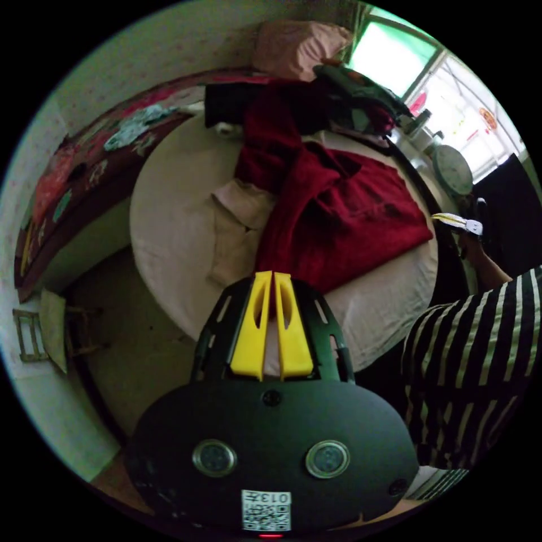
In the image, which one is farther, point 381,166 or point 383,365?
point 381,166

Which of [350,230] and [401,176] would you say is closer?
[350,230]

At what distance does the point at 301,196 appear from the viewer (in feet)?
0.898

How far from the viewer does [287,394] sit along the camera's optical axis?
4.7cm

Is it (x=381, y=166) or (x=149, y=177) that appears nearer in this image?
(x=149, y=177)

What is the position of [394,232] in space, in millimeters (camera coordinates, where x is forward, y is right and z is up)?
(363, 345, 121)

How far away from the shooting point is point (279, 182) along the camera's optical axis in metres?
0.324

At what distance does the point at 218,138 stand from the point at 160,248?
1.247 ft

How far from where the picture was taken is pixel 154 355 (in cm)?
88.0

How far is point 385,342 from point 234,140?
0.691 metres

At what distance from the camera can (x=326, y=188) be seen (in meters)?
0.329

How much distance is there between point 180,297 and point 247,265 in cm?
13.8

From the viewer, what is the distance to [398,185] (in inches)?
17.25

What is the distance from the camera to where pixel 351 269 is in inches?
12.43

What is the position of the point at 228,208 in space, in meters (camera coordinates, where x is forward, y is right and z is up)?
(0.300, -0.090, 0.135)

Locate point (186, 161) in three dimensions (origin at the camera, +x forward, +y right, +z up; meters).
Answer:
(0.331, -0.240, 0.311)

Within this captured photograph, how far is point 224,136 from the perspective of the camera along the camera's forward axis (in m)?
0.348

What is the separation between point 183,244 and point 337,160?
46.6cm

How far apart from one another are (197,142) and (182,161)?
0.099 meters

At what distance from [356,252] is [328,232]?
0.264ft

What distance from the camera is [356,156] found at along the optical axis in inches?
16.67
